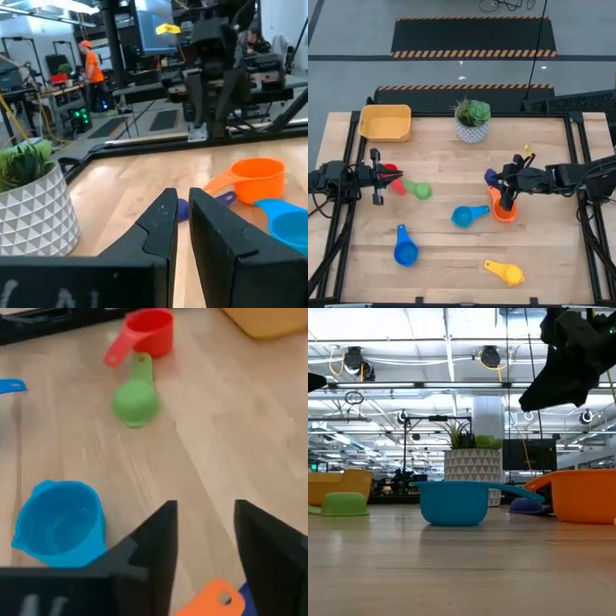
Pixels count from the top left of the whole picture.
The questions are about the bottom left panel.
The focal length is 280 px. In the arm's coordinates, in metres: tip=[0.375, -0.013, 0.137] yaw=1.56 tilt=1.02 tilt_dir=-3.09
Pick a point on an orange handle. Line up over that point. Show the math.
Orange handle: at (209, 597)
Spot straight below the gripper: (208, 595)
Offset right in the image ≈ 0.000 m
Offset up in the image ≈ -0.001 m
Image right, in the arm's axes = (cos(yaw), sin(yaw)) = (cos(1.56), sin(1.56)) = (0.011, 1.000)
Image up, in the arm's axes = (-sin(yaw), cos(yaw)) = (-1.000, 0.011)
Move = offset right × image right + offset up × image up = 0.000 × (0.011, 1.000) + (-0.001) × (-1.000, 0.011) = (0.001, 0.000) m
Goal = tip + move = (0.375, -0.013) + (0.001, 0.000) = (0.376, -0.013) m
Length of the move = √(0.001² + 0.000²) = 0.001 m
Lined up before the move (within 0.02 m)? 0.001 < 0.02, so yes
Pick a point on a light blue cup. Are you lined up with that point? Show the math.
Light blue cup: at (61, 521)
Spot straight below the gripper: (208, 595)
Offset right in the image ≈ -0.138 m
Offset up in the image ≈ 0.068 m
Image right, in the arm's axes = (cos(yaw), sin(yaw)) = (cos(1.56), sin(1.56)) = (0.011, 1.000)
Image up, in the arm's axes = (-sin(yaw), cos(yaw)) = (-1.000, 0.011)
Move = offset right × image right + offset up × image up = -0.138 × (0.011, 1.000) + 0.068 × (-1.000, 0.011) = (-0.070, -0.137) m
Goal = tip + move = (0.375, -0.013) + (-0.070, -0.137) = (0.305, -0.150) m
Length of the move = √((-0.070)² + (-0.137)²) = 0.154 m
Lined up (within 0.02 m)? 0.154 ≥ 0.02, so no
